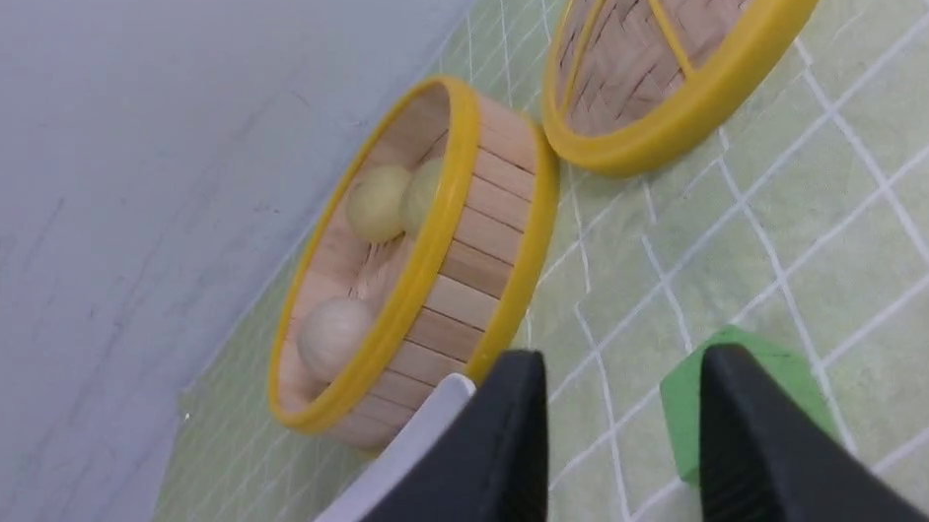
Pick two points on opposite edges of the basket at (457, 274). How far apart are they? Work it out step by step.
Actual size: about 20.2 cm
Edges: (336, 438), (502, 107)
Size in the image = sqrt((502 - 336)^2 + (438 - 107)^2) = 370 px
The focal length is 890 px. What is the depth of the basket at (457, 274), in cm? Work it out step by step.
Depth = focal length * actual size / size in the image = 890 * 20.2 / 370 = 48.6 cm
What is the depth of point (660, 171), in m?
0.415
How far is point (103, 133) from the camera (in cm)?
87.7
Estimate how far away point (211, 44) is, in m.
0.834
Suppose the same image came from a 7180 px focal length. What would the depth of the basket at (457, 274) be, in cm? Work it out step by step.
Depth = focal length * actual size / size in the image = 7180 * 20.2 / 370 = 392.0 cm
